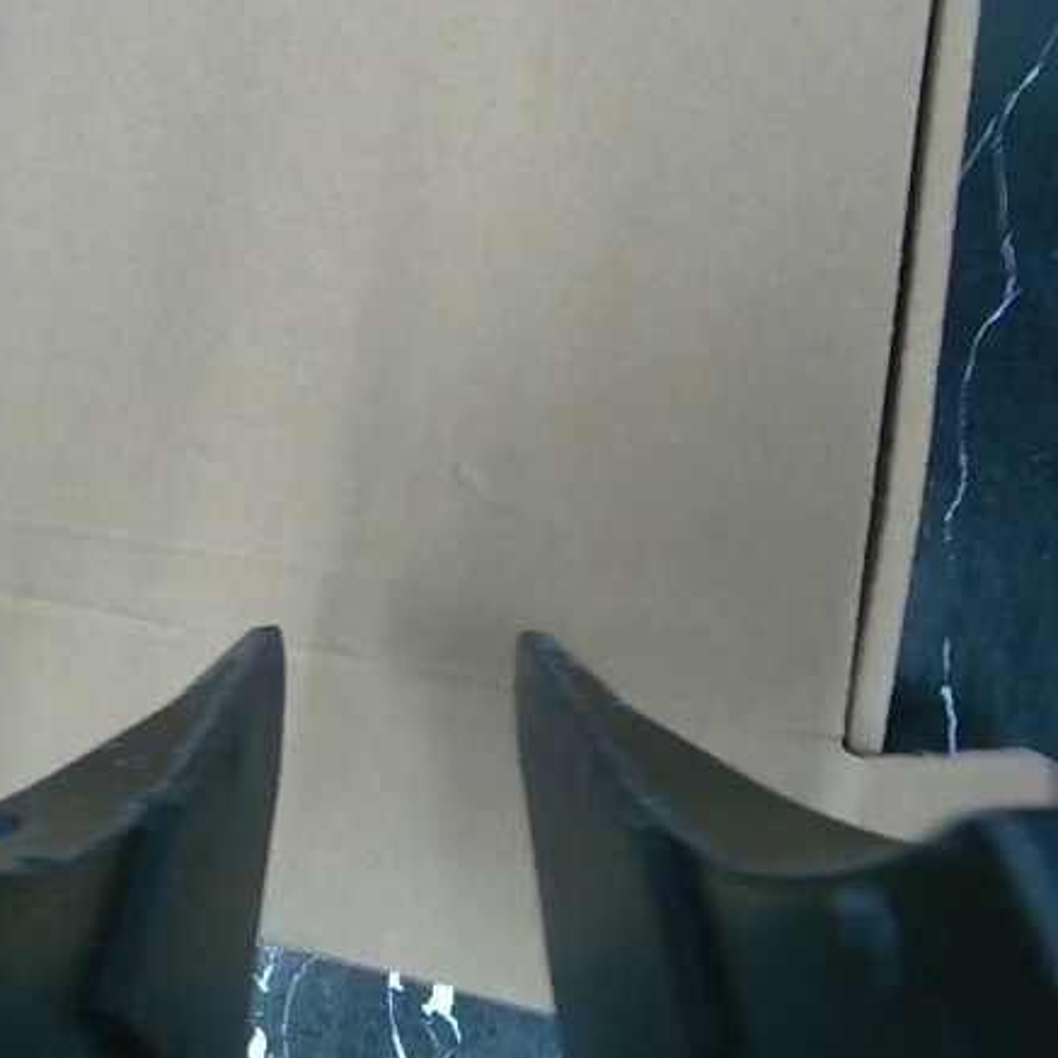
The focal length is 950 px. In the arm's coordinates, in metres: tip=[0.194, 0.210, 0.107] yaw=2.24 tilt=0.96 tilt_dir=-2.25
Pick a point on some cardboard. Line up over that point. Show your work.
Cardboard: at (407, 303)
Where the gripper would land: (441, 644)
Offset right in the image ≈ -0.005 m
Offset up in the image ≈ 0.063 m
Image right, in the arm's axes = (cos(yaw), sin(yaw)) = (cos(2.24), sin(2.24)) = (-0.620, 0.784)
Image up, in the arm's axes = (-sin(yaw), cos(yaw)) = (-0.784, -0.620)
Move = offset right × image right + offset up × image up = -0.005 × (-0.620, 0.784) + 0.063 × (-0.784, -0.620) = (-0.046, -0.043) m
New position = tip + move = (0.194, 0.210) + (-0.046, -0.043) = (0.148, 0.167) m
Length of the move = √((-0.046)² + (-0.043)²) = 0.063 m
Already lined up (within 0.02 m)? 0.063 ≥ 0.02, so no
